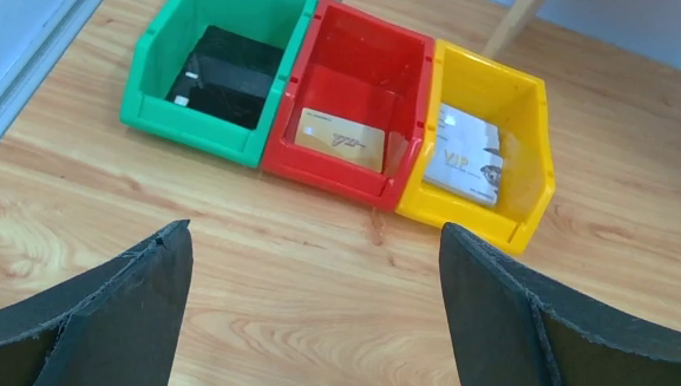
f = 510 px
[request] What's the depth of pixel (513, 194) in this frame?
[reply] around 48.0 centimetres
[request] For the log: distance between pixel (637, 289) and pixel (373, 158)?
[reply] around 28.8 centimetres
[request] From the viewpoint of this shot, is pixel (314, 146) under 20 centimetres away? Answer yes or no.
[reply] no
